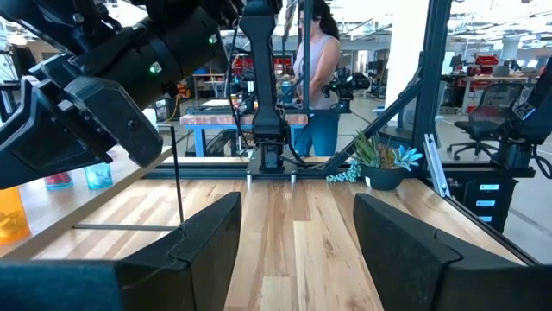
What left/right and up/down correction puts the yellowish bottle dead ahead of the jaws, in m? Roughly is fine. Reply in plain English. Adjust 0.20 meters to the left and 0.06 meters down.
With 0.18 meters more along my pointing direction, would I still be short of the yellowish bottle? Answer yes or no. no
